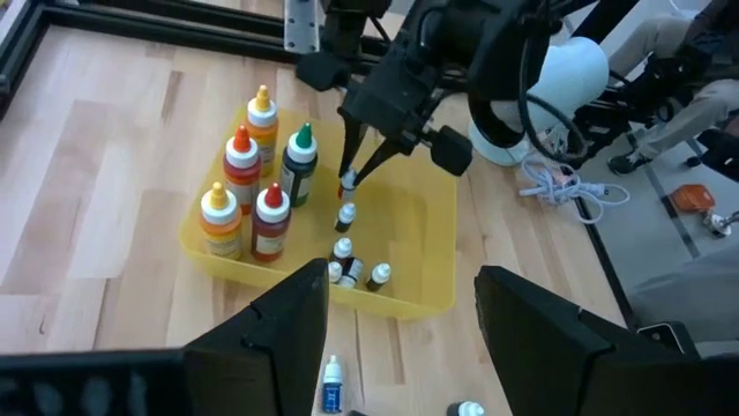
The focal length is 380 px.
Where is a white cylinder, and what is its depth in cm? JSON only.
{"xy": [573, 79], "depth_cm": 46.3}
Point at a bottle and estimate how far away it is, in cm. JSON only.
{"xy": [270, 223], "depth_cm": 32.0}
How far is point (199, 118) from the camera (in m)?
0.450
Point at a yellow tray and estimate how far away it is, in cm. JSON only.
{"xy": [401, 232], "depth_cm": 45.4}
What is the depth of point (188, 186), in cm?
40.4
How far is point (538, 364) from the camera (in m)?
0.075
